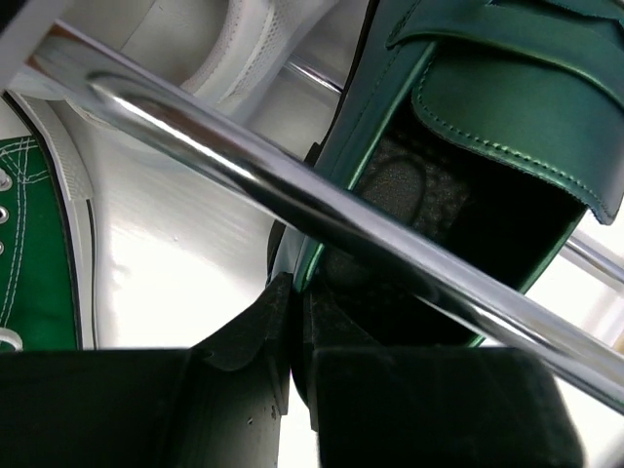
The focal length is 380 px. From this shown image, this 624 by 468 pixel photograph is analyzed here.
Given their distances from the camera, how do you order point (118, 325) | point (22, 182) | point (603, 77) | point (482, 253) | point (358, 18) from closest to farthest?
point (603, 77), point (482, 253), point (22, 182), point (358, 18), point (118, 325)

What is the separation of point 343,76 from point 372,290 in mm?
135

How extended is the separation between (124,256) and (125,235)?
14mm

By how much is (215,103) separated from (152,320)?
164mm

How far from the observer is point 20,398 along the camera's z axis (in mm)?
31

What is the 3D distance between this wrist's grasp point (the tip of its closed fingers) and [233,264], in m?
0.111

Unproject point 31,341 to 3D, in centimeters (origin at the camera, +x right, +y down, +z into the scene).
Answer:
(-15.5, 5.6, 20.7)

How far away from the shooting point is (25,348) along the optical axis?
0.205m

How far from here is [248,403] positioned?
65mm

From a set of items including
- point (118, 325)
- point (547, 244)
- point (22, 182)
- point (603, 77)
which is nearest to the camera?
point (603, 77)

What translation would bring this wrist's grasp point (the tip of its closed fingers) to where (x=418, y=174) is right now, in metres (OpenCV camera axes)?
(0.054, -0.047, 0.028)

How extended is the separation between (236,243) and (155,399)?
214mm

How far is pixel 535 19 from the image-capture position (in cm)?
9.5

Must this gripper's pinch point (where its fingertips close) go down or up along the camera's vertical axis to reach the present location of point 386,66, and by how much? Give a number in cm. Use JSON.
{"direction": "up", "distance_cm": 6.4}

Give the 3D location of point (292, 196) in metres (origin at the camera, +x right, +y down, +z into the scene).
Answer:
(-0.004, -0.007, 0.062)

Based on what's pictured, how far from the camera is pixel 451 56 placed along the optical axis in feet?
0.331

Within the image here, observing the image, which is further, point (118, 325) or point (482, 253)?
point (118, 325)

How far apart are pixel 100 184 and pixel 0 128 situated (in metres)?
0.055

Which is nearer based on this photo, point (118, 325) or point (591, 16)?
point (591, 16)

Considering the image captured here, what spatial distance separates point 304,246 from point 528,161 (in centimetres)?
6.5

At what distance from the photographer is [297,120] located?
0.237m

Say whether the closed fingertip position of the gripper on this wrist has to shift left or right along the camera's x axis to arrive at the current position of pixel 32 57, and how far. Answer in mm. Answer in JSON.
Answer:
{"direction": "left", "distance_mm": 32}

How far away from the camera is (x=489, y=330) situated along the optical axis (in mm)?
69

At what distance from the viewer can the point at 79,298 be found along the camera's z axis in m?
0.225

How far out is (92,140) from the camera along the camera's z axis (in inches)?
9.08

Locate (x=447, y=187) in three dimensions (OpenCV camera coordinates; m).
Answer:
(0.062, -0.024, 0.178)

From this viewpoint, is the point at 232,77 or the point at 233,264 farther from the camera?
the point at 233,264
